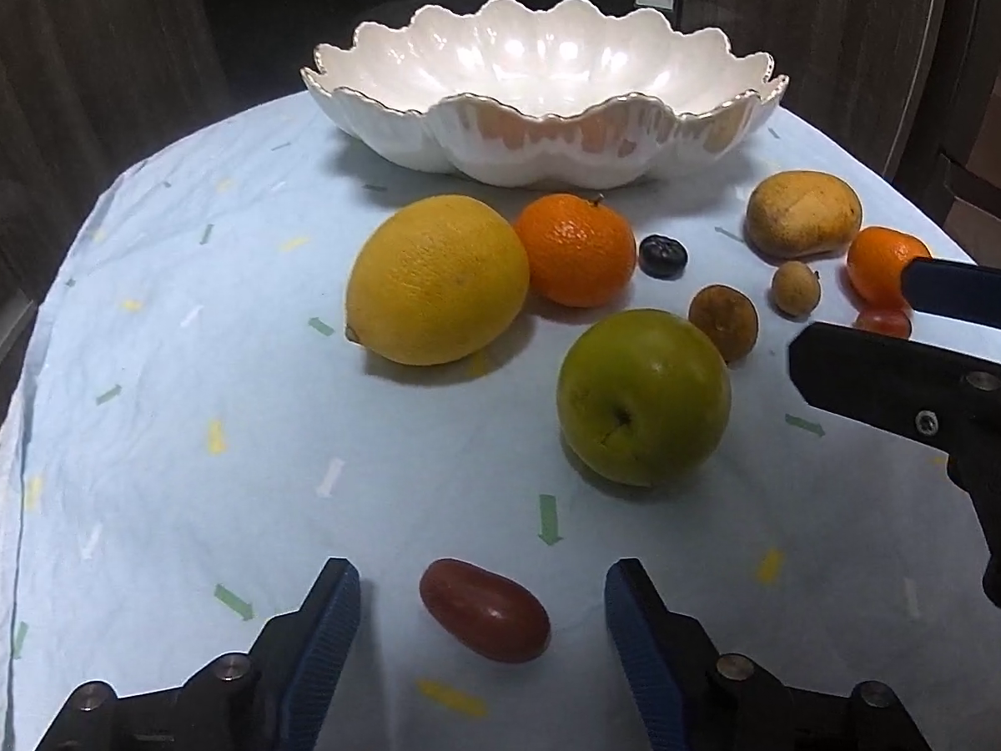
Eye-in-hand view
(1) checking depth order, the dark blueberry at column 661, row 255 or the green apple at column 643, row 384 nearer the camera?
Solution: green apple
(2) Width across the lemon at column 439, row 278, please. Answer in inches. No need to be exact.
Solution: 2
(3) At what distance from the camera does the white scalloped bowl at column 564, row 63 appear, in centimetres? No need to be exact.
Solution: 32
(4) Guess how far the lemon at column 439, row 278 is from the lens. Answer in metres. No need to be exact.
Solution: 0.14
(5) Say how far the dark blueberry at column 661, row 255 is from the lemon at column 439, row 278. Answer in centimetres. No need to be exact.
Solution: 10
